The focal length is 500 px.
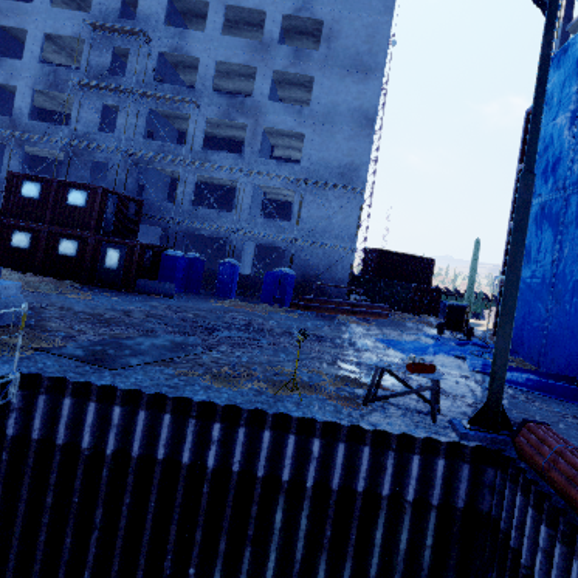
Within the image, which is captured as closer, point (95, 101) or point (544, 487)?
point (544, 487)

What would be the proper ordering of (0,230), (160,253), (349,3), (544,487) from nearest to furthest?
(544,487) → (0,230) → (160,253) → (349,3)

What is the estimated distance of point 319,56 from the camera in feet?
108

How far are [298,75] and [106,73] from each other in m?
13.2

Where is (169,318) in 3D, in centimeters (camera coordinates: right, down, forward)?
(-478, 110, 2096)

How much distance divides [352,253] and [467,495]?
24.4 m

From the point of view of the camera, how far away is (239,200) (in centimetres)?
3389

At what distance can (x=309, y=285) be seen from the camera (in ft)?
111

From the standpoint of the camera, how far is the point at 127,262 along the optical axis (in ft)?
87.0

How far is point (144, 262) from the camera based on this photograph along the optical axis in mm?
27785

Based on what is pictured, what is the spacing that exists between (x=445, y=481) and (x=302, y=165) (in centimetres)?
2653

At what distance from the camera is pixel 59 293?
22.3 meters

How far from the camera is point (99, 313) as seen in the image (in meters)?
18.8

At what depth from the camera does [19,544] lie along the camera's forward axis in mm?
10706

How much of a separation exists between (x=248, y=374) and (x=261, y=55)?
89.5ft

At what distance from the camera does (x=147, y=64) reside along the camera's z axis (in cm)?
3390

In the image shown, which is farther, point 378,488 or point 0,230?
point 0,230

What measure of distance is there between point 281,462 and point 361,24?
104 feet

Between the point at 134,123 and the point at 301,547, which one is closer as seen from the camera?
the point at 301,547

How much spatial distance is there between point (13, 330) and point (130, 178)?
74.9 feet

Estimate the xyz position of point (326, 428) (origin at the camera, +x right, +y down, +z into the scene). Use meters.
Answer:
(0.79, 2.74, 10.17)

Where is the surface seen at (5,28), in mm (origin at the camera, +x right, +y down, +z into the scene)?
(-20481, -19072, 36479)

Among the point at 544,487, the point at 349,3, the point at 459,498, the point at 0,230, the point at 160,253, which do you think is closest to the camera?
the point at 544,487
